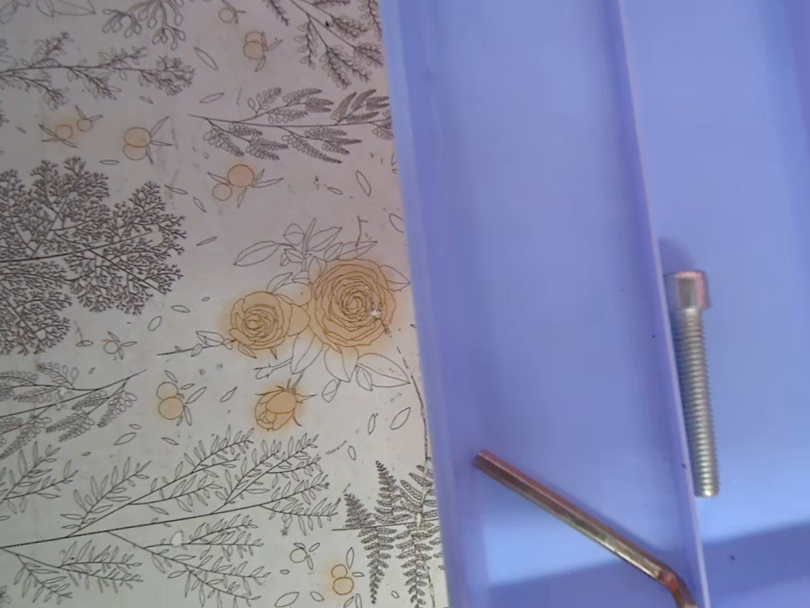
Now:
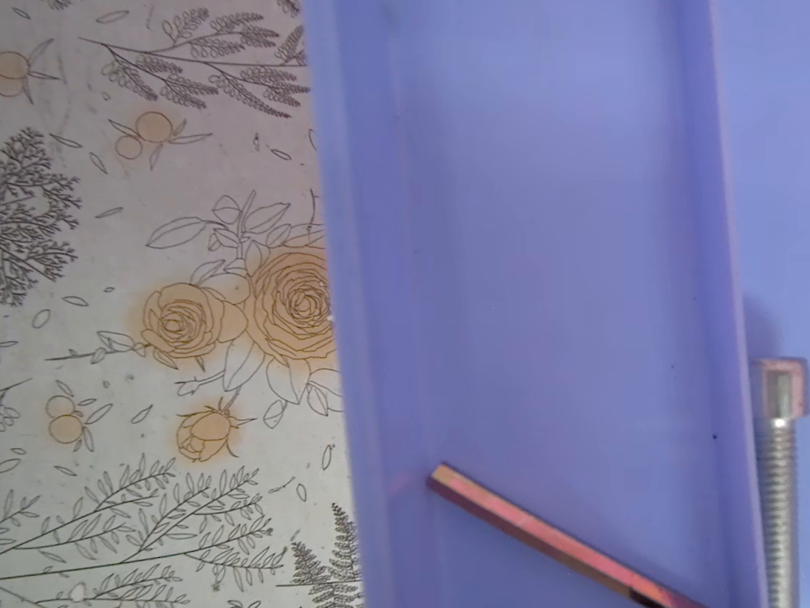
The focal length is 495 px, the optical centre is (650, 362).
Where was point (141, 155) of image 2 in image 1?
[231, 197]
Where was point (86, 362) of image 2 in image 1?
[187, 355]
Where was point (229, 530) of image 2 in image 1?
[295, 485]
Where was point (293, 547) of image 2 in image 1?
[345, 498]
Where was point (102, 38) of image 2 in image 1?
[204, 113]
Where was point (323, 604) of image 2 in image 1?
[370, 545]
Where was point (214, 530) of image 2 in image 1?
[283, 485]
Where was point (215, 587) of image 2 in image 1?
[284, 532]
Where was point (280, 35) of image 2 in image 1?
[334, 103]
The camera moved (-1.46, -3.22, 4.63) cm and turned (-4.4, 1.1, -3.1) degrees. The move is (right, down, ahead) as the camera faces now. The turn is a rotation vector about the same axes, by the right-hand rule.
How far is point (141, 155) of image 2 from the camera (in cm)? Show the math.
Same point in image 1: (231, 197)
Lens distortion: small, but non-square pixels can throw off triangulation
Depth ~ 18.3 cm
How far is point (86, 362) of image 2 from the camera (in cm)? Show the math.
Same point in image 1: (187, 355)
Lens distortion: small
With the camera's turn undone = (187, 355) rotated by (4.4, -1.1, 3.1) degrees = (168, 290)
Shift in x = 168 - 86 = 82 px
Pixels from centre = 168 - 650 = -482 px
Depth = (focal length * move right - pixels from centre * move ahead) / shift = (495 * (-1.46) - (-482) * 4.63) / 82 = (-722.7 - (-2231.66)) / 82 = 1508.96 / 82 = 18.4 cm
